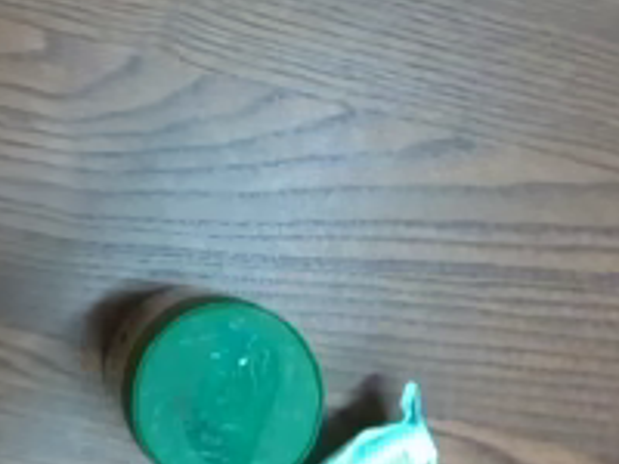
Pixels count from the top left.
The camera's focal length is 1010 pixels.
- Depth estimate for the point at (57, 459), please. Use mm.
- 401 millimeters
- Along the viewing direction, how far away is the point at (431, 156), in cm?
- 44.9 centimeters
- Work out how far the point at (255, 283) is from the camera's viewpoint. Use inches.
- 16.8 inches
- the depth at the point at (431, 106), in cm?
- 45.0 centimeters
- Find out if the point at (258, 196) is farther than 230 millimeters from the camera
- yes
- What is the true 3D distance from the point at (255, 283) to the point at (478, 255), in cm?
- 9.8 centimeters
